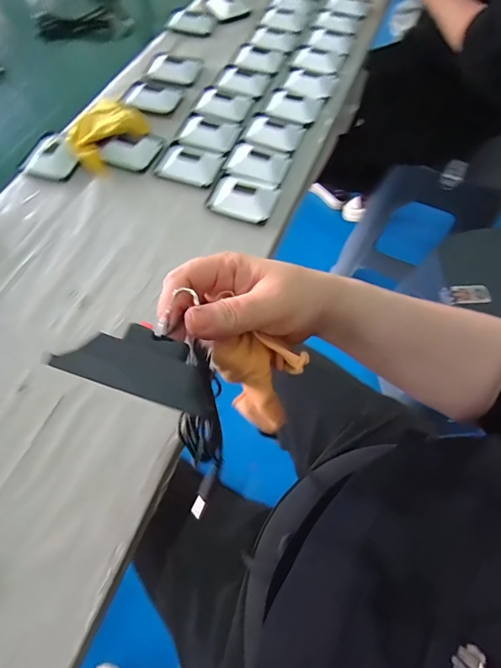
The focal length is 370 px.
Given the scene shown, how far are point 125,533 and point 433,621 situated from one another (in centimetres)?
23.4

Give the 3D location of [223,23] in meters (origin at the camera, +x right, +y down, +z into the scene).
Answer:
(-0.048, -0.546, 0.653)

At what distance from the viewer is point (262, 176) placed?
0.474 meters

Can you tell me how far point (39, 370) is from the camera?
359 millimetres

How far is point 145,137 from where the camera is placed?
1.629 ft

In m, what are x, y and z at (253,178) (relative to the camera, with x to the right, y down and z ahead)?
(0.004, -0.198, 0.473)

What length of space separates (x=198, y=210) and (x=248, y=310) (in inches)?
11.35

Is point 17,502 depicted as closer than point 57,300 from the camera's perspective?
Yes

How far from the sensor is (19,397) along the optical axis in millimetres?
346

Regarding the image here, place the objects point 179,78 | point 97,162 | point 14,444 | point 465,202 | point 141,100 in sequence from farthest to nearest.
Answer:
point 465,202 > point 179,78 > point 141,100 > point 97,162 > point 14,444

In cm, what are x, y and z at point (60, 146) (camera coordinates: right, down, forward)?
(-24.2, -23.8, 47.3)

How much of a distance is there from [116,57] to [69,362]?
1431 millimetres

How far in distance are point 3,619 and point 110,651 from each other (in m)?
0.792

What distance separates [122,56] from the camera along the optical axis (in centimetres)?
120.1

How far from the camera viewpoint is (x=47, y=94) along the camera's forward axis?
0.750 meters

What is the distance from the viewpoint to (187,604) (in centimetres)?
39.4

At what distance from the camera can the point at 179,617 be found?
39.5 centimetres

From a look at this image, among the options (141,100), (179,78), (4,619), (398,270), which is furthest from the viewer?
(398,270)

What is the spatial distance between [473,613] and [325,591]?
0.077 metres

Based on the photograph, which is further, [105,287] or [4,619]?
[105,287]

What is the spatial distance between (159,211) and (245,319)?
0.970 ft

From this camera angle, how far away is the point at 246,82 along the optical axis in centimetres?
56.9

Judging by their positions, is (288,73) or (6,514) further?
(288,73)
